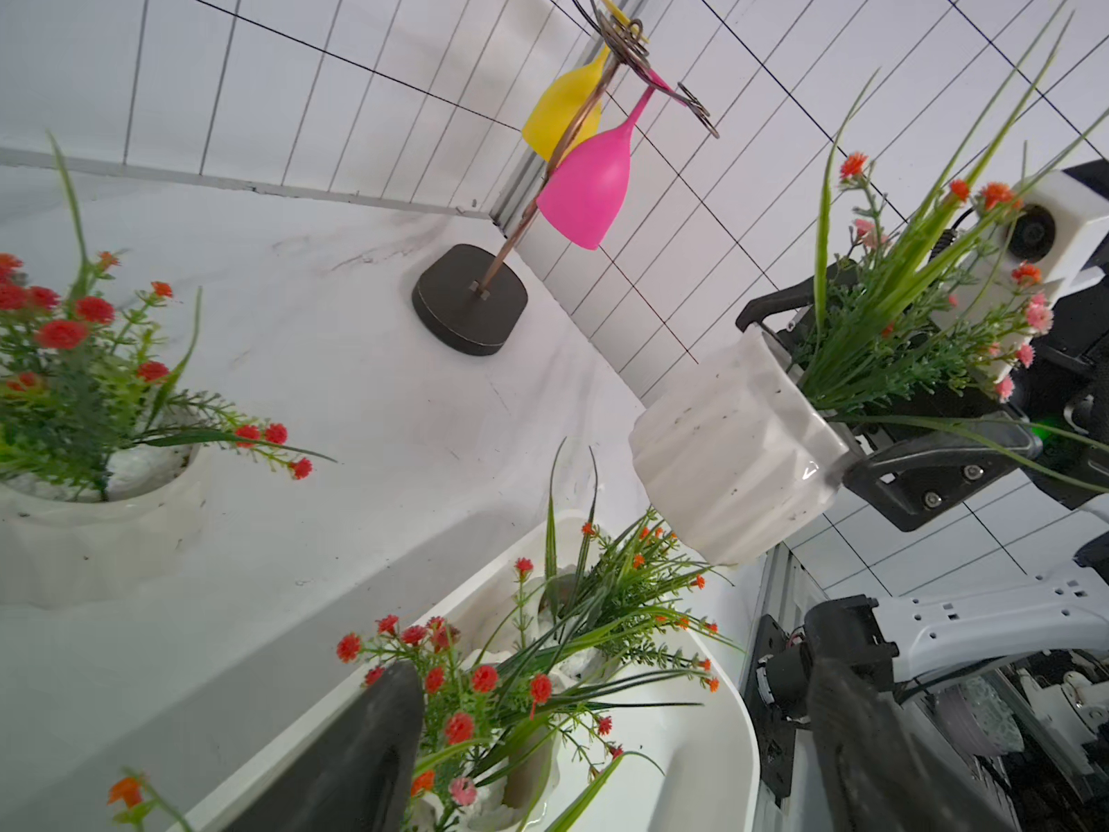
Does a 10 cm opening suffice to grasp the pot at (742, 460) across its width? Answer yes or no.
Yes
I want to know how far the sixth potted gypsophila at (67, 431) is from the pot at (742, 460).
24.8 cm
